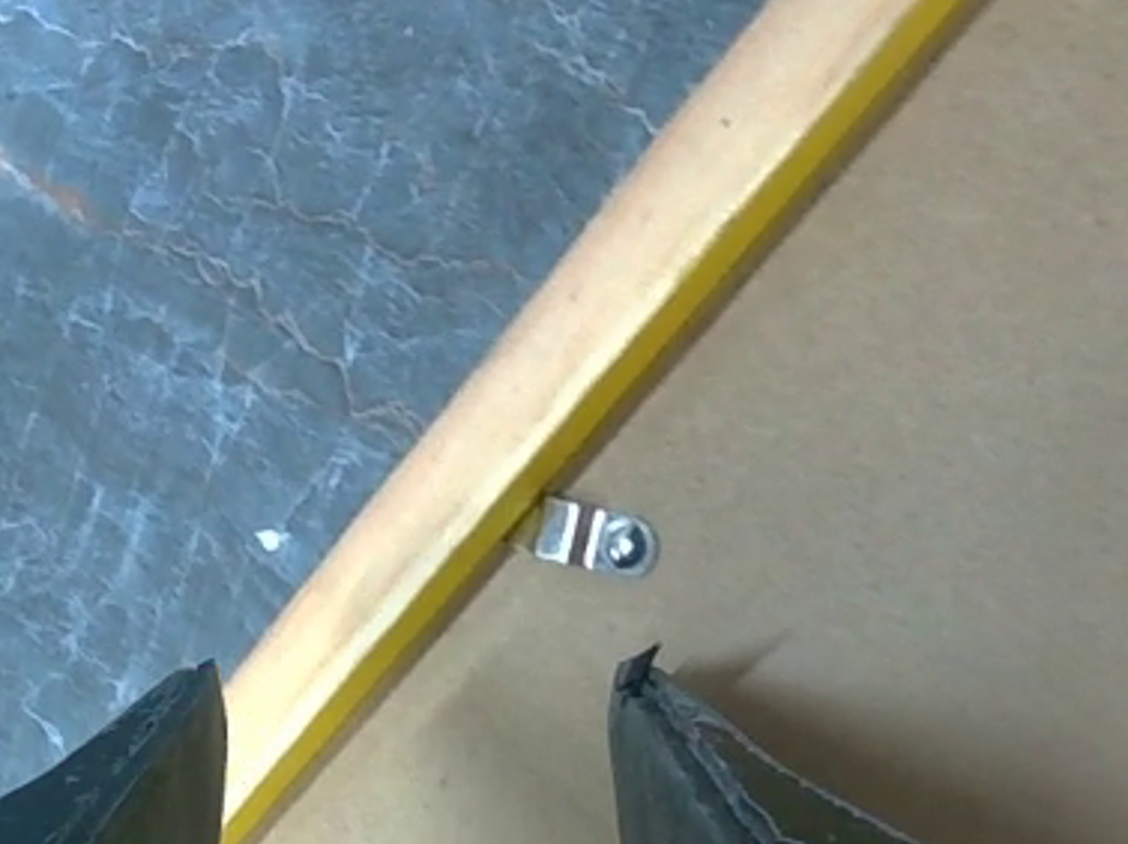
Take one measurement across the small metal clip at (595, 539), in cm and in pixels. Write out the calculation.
Physical size ≈ 1.5 cm
Edge pixels: (541, 526), (654, 554)
Size in pixels = √((654 - 541)² + (554 - 526)²) = 116 px
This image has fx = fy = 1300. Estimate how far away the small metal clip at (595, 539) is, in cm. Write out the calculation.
Depth = focal length × physical size / size in pixels = 1300 × 1.5 / 116 = 16.8 cm
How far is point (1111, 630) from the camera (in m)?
0.124
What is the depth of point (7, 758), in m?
0.248
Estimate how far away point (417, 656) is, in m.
0.175
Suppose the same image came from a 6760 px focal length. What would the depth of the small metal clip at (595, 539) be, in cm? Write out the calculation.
Depth = focal length × physical size / size in pixels = 6760 × 1.5 / 116 = 87.4 cm
